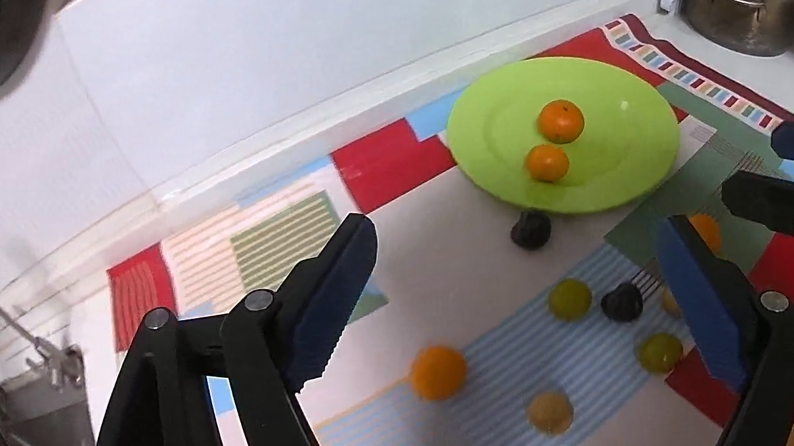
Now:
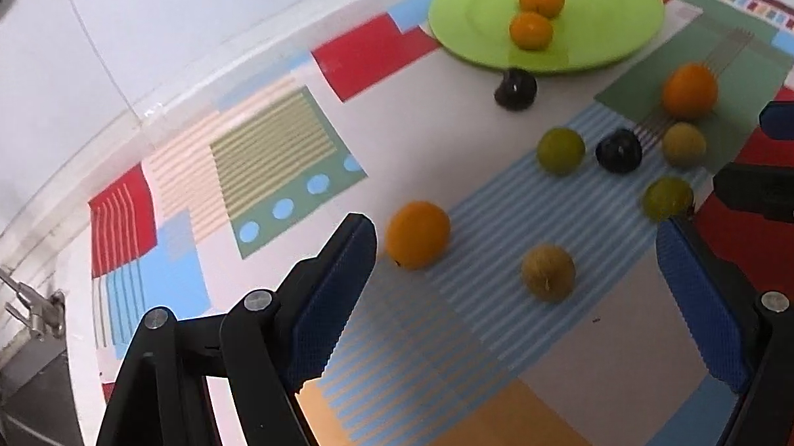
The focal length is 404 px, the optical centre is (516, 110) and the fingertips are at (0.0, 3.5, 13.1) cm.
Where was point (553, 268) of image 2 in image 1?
[554, 405]
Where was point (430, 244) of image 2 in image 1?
[447, 379]
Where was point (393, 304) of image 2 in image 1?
[415, 428]
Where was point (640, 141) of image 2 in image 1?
[642, 291]
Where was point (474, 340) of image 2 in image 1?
out of view
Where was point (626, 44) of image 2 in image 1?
[640, 182]
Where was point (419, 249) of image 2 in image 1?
[437, 382]
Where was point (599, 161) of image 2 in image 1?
[603, 310]
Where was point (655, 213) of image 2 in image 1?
[647, 364]
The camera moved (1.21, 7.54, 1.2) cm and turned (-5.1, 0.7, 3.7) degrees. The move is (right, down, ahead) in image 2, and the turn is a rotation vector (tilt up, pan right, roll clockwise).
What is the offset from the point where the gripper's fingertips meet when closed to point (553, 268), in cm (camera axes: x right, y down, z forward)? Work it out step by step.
Same point in image 1: (554, 405)
Lens distortion: too large to triangulate
Depth ≈ 17.4 cm
Right of the camera ≈ 1.7 cm
Down from the camera ≈ 7.2 cm
Offset = (right, down, depth) - fingertips = (1.7, 7.2, 17.4) - (0.0, 3.5, 13.1) = (1.7, 3.7, 4.3) cm
Would the fingertips close on that exact spot? no
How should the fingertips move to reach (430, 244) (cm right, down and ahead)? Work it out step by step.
Same point in image 1: (447, 379)
Lens distortion: too large to triangulate
Depth ≈ 19.1 cm
Right of the camera ≈ -4.3 cm
Down from the camera ≈ 6.7 cm
Offset = (right, down, depth) - fingertips = (-4.3, 6.7, 19.1) - (0.0, 3.5, 13.1) = (-4.3, 3.2, 6.0) cm
Would the fingertips close on that exact spot? no
